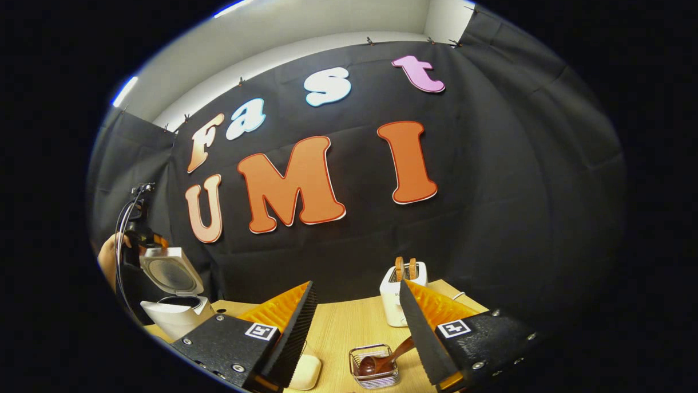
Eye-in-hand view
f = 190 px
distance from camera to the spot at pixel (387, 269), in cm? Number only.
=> 59.5
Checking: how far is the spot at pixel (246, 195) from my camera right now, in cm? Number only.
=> 60.7
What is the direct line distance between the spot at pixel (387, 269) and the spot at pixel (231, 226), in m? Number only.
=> 0.620
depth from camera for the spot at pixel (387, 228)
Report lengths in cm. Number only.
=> 59.3
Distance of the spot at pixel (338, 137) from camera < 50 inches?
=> yes
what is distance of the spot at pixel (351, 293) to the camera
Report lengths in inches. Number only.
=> 23.8
